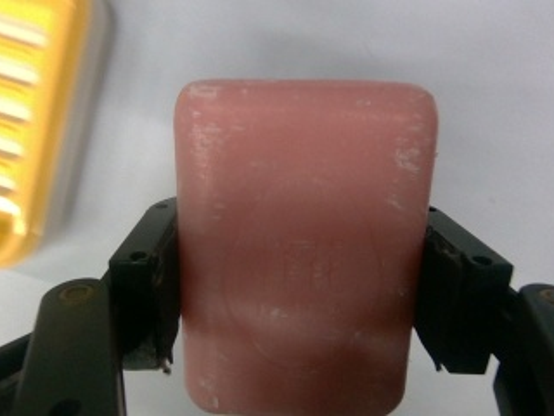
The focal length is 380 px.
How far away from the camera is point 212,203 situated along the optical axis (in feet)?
0.248

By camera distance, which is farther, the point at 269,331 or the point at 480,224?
the point at 480,224

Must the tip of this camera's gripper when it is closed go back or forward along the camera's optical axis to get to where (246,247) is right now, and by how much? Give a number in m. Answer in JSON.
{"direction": "back", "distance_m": 0.036}

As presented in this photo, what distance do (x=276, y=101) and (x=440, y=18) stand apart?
141mm

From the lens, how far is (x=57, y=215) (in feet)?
0.598

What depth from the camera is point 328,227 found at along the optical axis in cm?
7.7

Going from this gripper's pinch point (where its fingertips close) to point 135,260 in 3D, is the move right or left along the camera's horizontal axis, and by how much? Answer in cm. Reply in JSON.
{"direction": "left", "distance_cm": 2.7}

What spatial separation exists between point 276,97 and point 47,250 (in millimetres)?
169

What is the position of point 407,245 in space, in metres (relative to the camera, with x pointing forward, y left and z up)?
(0.079, -0.027, -0.008)

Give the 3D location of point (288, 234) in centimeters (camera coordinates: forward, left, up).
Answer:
(7.7, -0.2, -0.5)

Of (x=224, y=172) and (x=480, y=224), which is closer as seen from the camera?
(x=224, y=172)

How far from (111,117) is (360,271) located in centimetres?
14.9

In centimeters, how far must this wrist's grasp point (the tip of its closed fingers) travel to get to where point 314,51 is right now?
10.2

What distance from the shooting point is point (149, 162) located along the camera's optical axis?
0.180 meters

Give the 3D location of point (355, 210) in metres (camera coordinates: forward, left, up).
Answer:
(0.076, -0.016, -0.001)

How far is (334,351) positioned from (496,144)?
5.86 inches

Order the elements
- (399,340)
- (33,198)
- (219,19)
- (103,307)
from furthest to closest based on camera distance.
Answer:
(219,19) → (33,198) → (399,340) → (103,307)

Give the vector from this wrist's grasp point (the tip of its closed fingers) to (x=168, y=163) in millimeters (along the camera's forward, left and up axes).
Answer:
(68, 54, 28)

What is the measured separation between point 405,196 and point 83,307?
63 mm

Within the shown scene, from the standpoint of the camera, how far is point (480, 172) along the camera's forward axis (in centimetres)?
18.5

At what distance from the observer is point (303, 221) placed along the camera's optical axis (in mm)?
76

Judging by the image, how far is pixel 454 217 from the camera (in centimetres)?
18.8

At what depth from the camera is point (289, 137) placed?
7.3 centimetres

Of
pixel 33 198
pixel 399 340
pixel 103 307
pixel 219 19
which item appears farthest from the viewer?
pixel 219 19

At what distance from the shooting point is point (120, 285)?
2.70 inches
